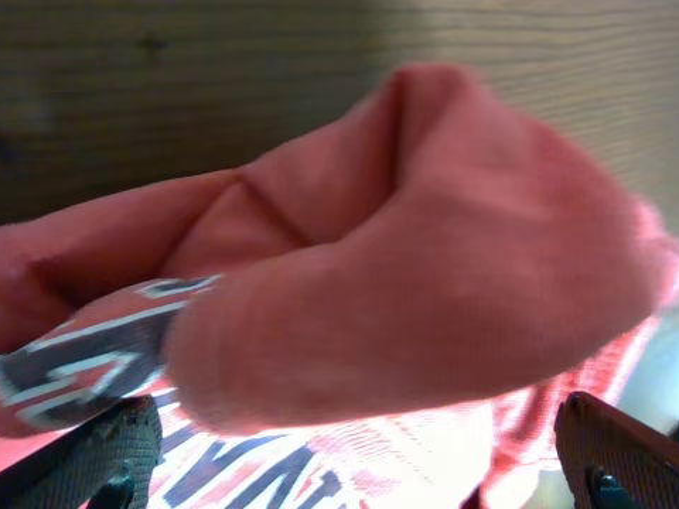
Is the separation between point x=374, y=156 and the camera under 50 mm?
no
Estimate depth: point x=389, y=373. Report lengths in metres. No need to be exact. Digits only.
0.07
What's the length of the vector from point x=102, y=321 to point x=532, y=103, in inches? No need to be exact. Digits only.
7
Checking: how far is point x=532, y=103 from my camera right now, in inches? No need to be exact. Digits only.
7
